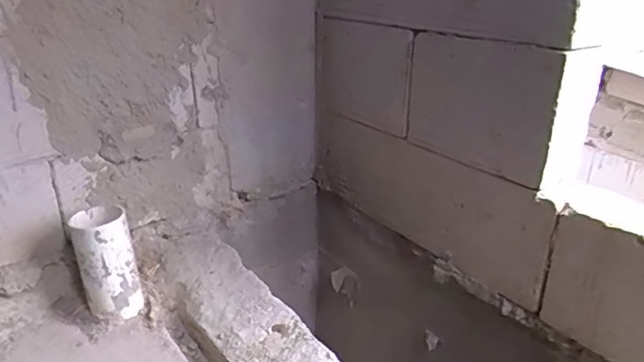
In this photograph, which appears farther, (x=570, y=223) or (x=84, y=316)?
(x=84, y=316)

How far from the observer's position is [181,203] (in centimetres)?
100.5

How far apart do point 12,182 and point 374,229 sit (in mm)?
667

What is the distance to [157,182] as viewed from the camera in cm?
95.9

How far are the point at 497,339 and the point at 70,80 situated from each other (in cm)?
82.0

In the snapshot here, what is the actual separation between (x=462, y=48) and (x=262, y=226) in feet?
2.024

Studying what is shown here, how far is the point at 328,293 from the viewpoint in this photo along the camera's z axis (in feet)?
4.042

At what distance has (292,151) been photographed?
114.1 cm

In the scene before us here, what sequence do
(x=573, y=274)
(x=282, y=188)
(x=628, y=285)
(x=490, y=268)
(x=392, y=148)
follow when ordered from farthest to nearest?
(x=282, y=188) > (x=392, y=148) > (x=490, y=268) > (x=573, y=274) > (x=628, y=285)

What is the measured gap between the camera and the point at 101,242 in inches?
31.38

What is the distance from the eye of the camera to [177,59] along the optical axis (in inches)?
36.49

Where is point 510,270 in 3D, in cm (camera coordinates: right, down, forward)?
(29.4, 13.9, 78.5)

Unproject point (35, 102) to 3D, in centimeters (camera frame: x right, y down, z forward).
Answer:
(-45.3, -12.4, 79.5)

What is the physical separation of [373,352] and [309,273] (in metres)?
0.260

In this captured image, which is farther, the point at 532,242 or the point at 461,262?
the point at 461,262

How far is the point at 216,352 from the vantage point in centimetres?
78.3

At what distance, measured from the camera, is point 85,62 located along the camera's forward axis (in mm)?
820

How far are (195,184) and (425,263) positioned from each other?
482mm

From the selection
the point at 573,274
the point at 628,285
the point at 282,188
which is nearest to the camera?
the point at 628,285

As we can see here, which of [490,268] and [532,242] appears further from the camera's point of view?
[490,268]

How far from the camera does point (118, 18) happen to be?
0.838 metres

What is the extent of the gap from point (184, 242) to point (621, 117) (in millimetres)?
1353

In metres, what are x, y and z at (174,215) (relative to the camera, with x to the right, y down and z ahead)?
(-0.295, 0.069, 1.007)
